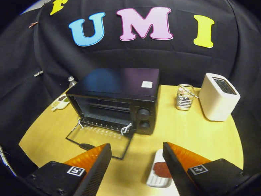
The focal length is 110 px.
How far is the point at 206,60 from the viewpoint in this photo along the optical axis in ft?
1.969

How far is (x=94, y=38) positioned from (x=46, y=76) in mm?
680

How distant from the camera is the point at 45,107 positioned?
93.5 cm

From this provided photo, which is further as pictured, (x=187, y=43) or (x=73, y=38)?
(x=73, y=38)

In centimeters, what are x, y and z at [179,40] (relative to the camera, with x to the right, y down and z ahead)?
(31.0, -43.4, 56.3)

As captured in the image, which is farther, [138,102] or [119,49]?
[119,49]

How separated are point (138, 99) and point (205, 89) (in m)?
0.367

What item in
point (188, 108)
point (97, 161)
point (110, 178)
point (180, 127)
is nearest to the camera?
point (97, 161)

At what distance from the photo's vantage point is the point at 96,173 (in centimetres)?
7.2

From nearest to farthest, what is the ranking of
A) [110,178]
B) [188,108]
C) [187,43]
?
[110,178] < [188,108] < [187,43]

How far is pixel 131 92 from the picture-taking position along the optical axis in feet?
1.022

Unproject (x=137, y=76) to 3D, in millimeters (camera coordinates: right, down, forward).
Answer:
(26, -87, 385)

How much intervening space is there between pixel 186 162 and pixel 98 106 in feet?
1.589

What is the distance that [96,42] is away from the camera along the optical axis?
0.672 m

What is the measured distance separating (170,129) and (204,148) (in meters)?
0.169

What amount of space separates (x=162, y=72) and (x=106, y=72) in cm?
44.5

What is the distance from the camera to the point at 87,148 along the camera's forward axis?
13.95 inches

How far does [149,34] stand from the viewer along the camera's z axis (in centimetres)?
58.3

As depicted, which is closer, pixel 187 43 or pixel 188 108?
pixel 188 108

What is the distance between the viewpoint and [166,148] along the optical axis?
117mm

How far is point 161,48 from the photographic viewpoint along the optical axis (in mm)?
627

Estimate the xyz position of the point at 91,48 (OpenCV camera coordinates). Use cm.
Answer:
(-29.6, -43.0, 70.8)

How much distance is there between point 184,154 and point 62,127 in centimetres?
56.1
